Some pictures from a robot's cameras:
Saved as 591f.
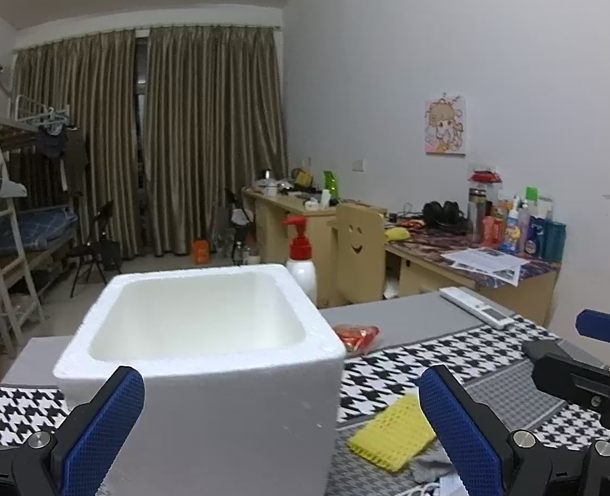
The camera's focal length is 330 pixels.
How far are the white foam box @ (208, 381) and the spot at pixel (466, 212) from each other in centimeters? 158.0 centimeters
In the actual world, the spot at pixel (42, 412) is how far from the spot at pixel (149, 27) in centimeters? 408.1 centimeters
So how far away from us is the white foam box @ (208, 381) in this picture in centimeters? 15.8 centimeters
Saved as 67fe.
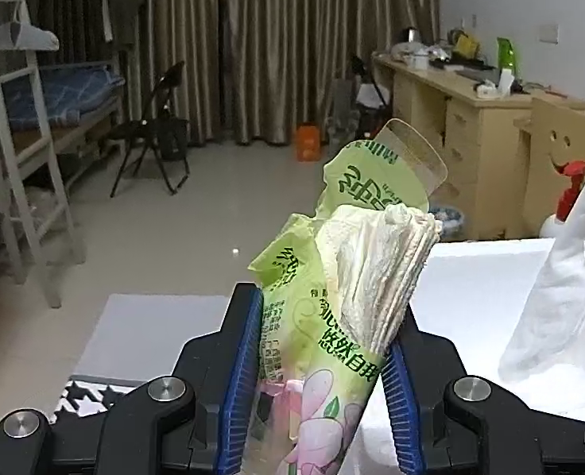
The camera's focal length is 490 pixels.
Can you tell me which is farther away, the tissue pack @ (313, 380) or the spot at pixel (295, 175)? the spot at pixel (295, 175)
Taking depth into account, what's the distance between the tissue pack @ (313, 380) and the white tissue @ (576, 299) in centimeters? 14.2 centimeters
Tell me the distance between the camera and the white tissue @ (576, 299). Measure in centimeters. 18.5 centimeters
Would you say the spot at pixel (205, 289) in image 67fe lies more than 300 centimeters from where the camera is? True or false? false
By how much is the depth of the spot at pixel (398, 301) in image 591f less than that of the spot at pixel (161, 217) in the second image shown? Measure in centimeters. 189.2 centimeters
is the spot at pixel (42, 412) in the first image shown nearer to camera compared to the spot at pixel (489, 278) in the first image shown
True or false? true
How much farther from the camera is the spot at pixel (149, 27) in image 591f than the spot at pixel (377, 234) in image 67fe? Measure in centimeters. 282.7 centimeters
